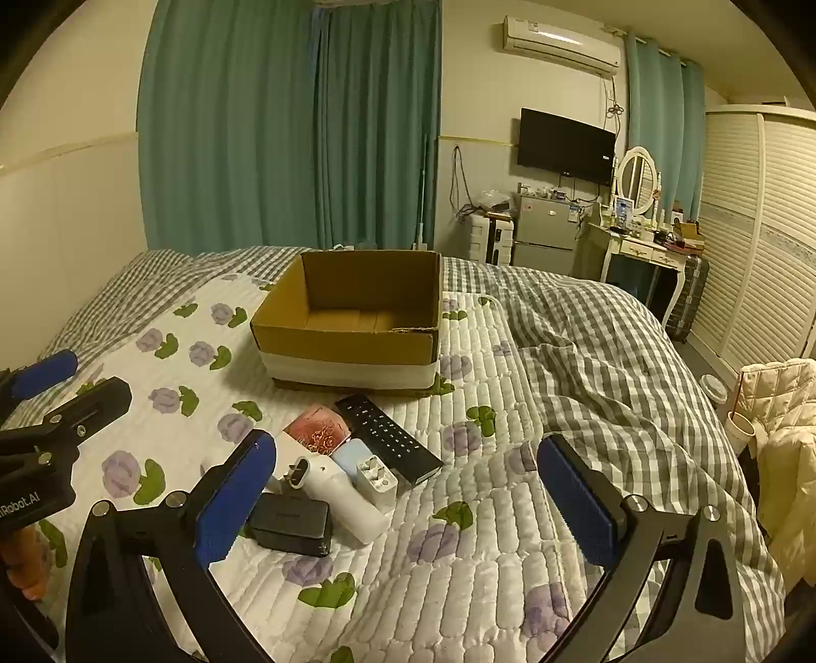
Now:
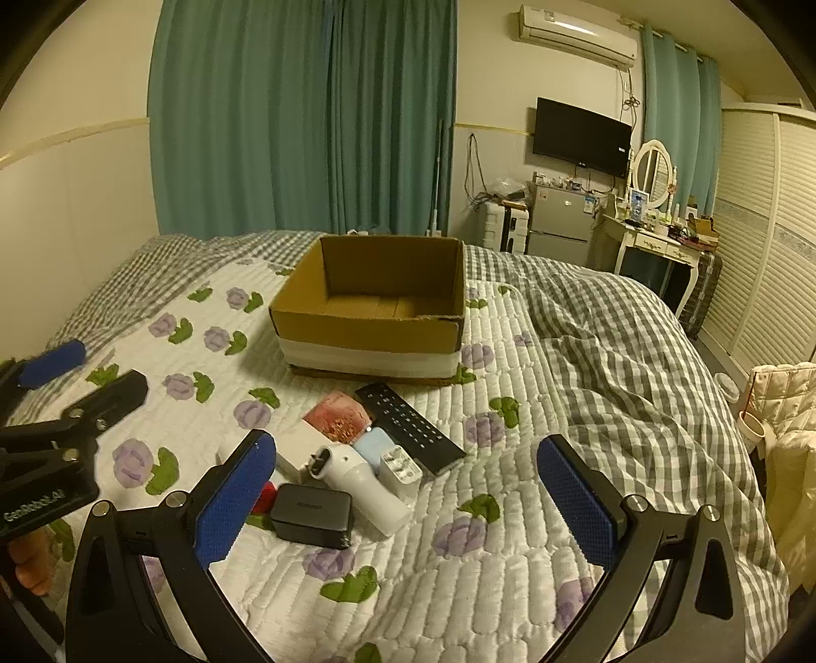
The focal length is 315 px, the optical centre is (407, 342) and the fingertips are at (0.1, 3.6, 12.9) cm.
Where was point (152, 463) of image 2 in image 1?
[139, 475]
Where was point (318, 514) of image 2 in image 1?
[296, 522]
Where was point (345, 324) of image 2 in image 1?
[324, 338]
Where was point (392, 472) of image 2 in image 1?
[369, 481]
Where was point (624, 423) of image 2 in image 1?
[601, 428]
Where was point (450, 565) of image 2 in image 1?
[422, 571]
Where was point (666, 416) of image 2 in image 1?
[645, 420]
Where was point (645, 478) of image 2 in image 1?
[622, 482]
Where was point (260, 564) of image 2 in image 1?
[242, 571]
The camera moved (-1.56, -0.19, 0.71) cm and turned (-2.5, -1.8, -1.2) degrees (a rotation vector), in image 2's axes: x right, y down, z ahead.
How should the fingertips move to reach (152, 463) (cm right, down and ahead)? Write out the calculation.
Match in image 1: (139, 475)
Lens distortion: too large to triangulate
Depth by eye ≈ 19.5 cm
Right of the camera ≈ -22.8 cm
Down from the camera ≈ 10.8 cm
From the fingertips = (right, down, depth) - fingertips = (-22.8, 10.8, 19.5) - (0.1, 3.6, 12.9) = (-22.9, 7.2, 6.6) cm
Between the fingers? no
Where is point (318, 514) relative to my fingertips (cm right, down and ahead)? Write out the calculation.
Match in image 1: (296, 522)
Lens distortion: too large to triangulate
Depth by eye ≈ 22.0 cm
Right of the camera ≈ -7.2 cm
Down from the camera ≈ 13.9 cm
From the fingertips = (right, down, depth) - fingertips = (-7.2, 13.9, 22.0) - (0.1, 3.6, 12.9) = (-7.3, 10.3, 9.1) cm
Between the fingers? no
